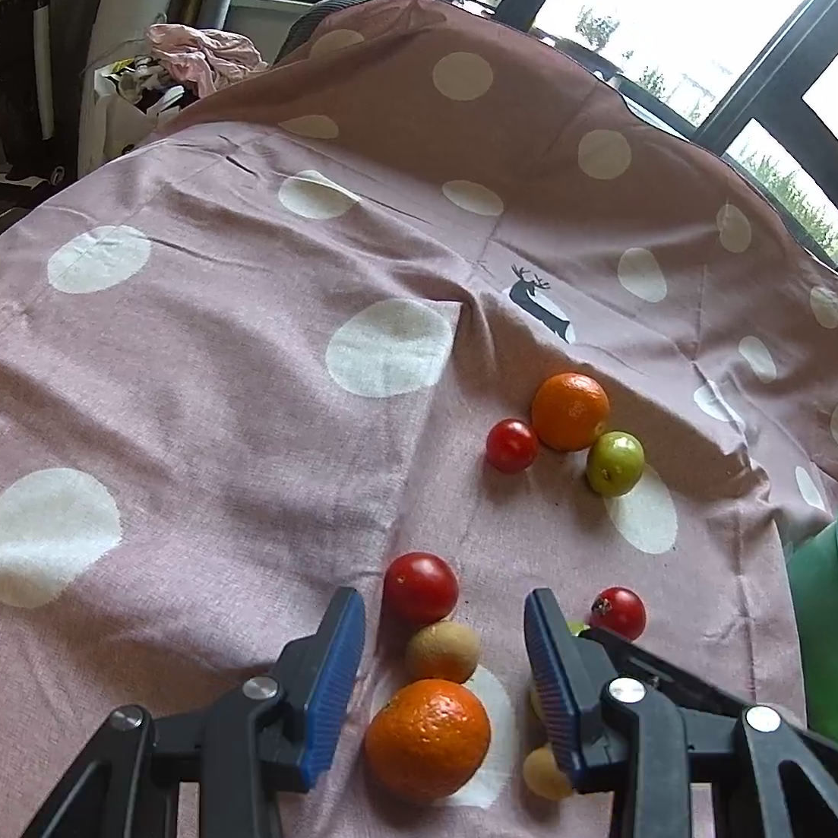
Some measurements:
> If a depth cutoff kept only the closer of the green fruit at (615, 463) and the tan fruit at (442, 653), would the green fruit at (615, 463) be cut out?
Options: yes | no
yes
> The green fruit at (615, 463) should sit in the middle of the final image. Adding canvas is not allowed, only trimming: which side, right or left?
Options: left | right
left
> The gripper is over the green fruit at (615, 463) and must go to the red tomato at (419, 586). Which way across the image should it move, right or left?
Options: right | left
left
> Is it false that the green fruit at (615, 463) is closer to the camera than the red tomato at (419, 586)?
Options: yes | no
yes
